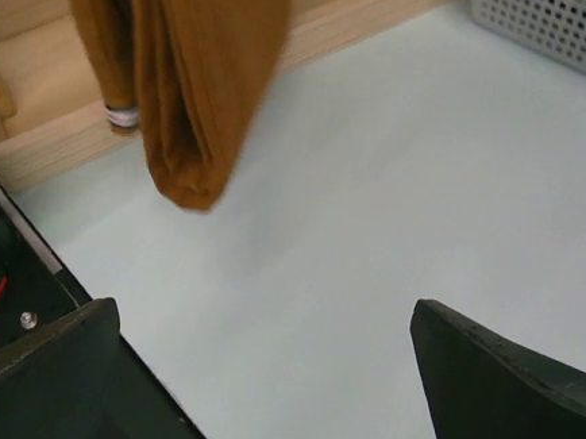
How much distance separates the camera from the point at (539,422)?
A) 22 millimetres
B) 81 millimetres
C) 11 millimetres
D) 42 millimetres
B
Distance, the point at (199,310) to the point at (142,292)?
A) 36 millimetres
B) 53 millimetres
C) 78 millimetres
D) 25 millimetres
B
Measure how much further back the point at (320,56) is relative to the point at (465,342).
A) 459 millimetres
B) 256 millimetres
A
Does the point at (188,438) appear deeper in the image than the point at (249,265)?
A) No
B) Yes
A
does the point at (142,292) sit further than 300 millimetres away from the lens
A) No
B) Yes
B
what is distance of the point at (199,310) to the camera
A) 116 millimetres
B) 428 millimetres
C) 222 millimetres
B
I'd like to know the distance between the point at (539,422) and the point at (320,56).
A) 376 millimetres
B) 189 millimetres
C) 531 millimetres
D) 267 millimetres
C
